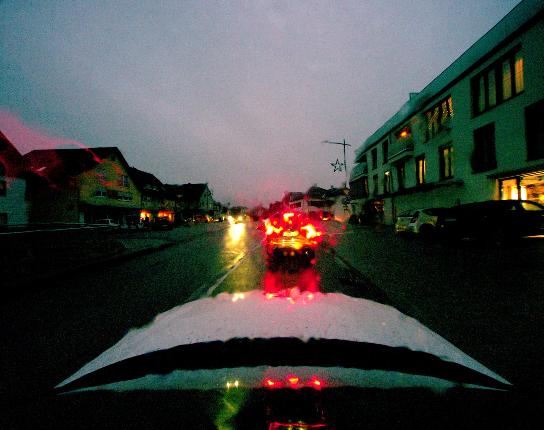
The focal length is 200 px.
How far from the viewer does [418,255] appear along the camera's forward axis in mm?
6503

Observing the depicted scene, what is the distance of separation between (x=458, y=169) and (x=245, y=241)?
14.0 m

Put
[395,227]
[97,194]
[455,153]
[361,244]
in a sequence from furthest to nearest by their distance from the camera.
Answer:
1. [97,194]
2. [455,153]
3. [395,227]
4. [361,244]

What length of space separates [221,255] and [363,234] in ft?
29.9

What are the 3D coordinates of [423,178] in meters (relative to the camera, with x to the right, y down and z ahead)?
(11.88, -2.76, 16.33)

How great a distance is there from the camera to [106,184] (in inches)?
1203

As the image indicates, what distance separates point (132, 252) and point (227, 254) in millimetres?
3573

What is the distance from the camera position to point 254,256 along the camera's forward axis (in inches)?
304

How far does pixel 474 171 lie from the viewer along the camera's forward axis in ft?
39.0

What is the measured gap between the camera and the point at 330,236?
12794mm

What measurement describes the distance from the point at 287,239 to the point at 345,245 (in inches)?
149

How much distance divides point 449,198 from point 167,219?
2397 centimetres

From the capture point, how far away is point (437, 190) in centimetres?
1458

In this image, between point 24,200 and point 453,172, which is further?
point 24,200

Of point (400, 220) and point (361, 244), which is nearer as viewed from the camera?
point (361, 244)

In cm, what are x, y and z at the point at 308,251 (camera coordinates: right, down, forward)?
(117, 132, 717)

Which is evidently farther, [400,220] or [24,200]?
[24,200]

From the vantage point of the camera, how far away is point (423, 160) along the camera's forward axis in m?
16.2

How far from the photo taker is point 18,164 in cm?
2121

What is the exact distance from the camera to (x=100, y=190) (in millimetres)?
29435

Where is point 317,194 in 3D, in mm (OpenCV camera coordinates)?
(13980, -6313, 68441)

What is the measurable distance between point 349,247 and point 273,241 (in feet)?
12.3

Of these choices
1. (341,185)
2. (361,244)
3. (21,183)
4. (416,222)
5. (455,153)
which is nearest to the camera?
(361,244)
